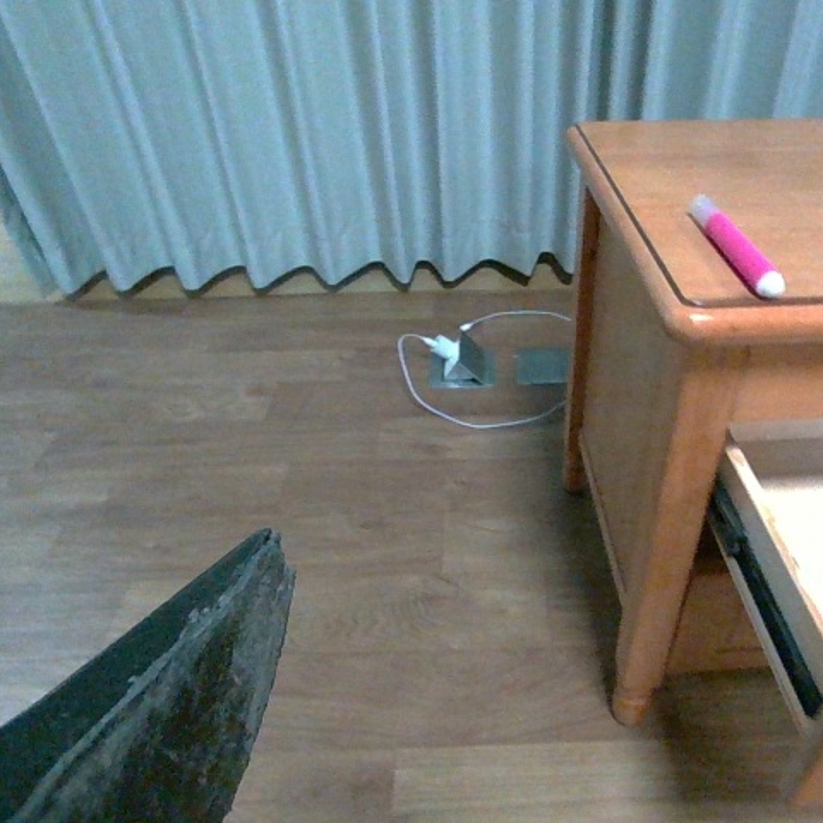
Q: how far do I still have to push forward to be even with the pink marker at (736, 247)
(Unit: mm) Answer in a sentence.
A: In the pointing direction, the distance still to close between the jaws and the pink marker at (736, 247) is 337 mm.
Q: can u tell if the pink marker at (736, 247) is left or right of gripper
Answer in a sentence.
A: With respect to the fingers, the pink marker at (736, 247) is located on the right.
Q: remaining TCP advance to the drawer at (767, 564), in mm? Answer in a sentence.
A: Along the gripper's pointing direction, the drawer at (767, 564) lies ahead of the fingertips by 241 mm.
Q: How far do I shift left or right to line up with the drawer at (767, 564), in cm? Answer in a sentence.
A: To line the gripper up with the drawer at (767, 564), it needs to move 16.0 cm to the right.
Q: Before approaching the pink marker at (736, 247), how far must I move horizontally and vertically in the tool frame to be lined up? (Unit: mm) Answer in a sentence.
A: The alignment correction needed for the pink marker at (736, 247) in the gripper's frame is 140 mm to the right and 50 mm down.
